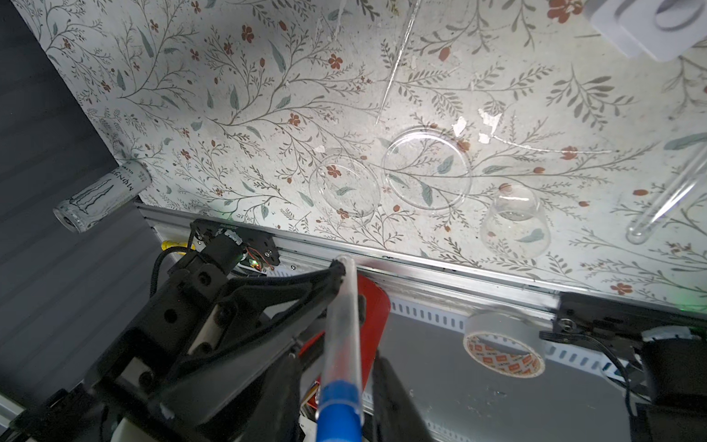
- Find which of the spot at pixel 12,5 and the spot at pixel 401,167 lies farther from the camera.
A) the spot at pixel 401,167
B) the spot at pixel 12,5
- B
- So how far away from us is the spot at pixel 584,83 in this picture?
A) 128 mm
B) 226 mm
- B
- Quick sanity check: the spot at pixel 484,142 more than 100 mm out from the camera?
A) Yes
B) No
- A
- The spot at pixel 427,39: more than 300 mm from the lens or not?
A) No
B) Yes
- A
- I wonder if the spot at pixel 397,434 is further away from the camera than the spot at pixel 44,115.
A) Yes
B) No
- B
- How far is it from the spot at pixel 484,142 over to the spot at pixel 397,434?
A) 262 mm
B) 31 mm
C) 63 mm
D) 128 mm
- A
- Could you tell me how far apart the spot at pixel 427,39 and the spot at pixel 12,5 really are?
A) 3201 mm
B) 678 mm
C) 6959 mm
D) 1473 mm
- B
